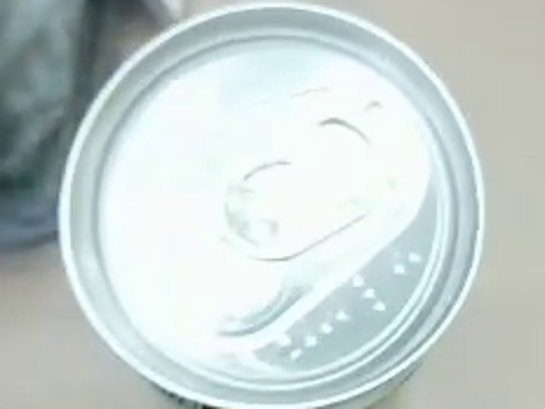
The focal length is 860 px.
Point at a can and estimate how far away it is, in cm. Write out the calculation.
Position in the image: (268, 205)
Endpoints: (143, 374), (402, 46)
Apparent size = sqrt((402 - 143)**2 + (374 - 46)**2) = 418 px
Real size ~ 5.3 cm
Distance from the camera = focal length * real size / apparent size = 860 * 5.3 / 418 = 10.9 cm
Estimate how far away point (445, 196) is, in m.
0.106
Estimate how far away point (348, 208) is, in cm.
10.5
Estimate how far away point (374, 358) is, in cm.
10.3
